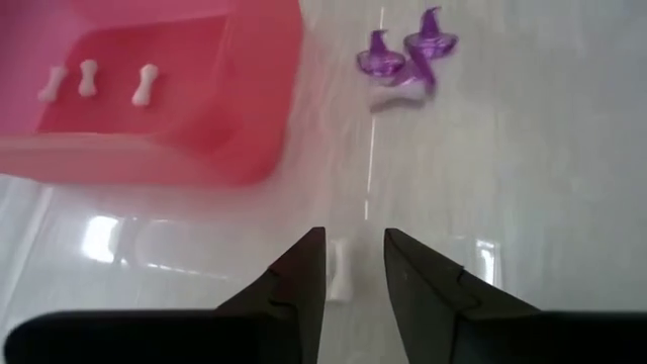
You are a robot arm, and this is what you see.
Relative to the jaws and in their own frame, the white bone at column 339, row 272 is 0.5 cm left, 2.4 cm down and 1.7 cm forward.
